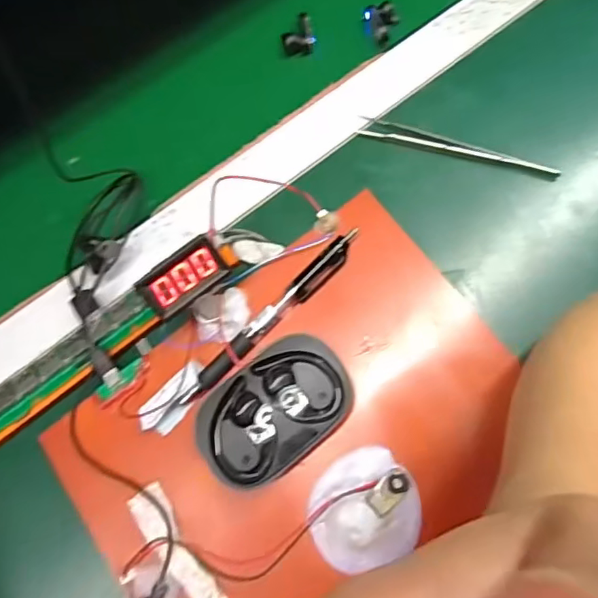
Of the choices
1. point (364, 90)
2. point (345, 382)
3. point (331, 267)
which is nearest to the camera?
point (345, 382)

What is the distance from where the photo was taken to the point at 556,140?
1.200ft

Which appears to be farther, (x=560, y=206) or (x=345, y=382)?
(x=560, y=206)

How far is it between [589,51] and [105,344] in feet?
1.325

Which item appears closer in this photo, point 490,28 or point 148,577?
point 148,577

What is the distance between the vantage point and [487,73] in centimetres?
39.0

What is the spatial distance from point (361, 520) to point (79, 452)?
172mm

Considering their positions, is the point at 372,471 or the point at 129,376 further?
the point at 129,376

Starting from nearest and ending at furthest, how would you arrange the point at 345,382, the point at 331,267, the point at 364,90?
the point at 345,382 → the point at 331,267 → the point at 364,90

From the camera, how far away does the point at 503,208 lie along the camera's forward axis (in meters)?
0.380

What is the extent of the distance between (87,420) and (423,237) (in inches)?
9.99

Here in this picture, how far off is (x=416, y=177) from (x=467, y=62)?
0.103 m

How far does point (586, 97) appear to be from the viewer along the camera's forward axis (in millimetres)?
367

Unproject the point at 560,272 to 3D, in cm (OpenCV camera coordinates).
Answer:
(18.5, -1.9, 36.8)

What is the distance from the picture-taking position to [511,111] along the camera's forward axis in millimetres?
381

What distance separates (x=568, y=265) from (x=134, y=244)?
305 mm

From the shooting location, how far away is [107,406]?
36.6 cm

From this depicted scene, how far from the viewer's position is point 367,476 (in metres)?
0.329

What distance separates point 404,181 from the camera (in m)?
0.397

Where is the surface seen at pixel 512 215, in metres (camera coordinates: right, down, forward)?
(0.156, -0.061, 0.378)

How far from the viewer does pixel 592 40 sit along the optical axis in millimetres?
373

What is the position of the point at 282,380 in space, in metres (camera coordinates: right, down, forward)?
(-0.008, 0.046, 0.336)
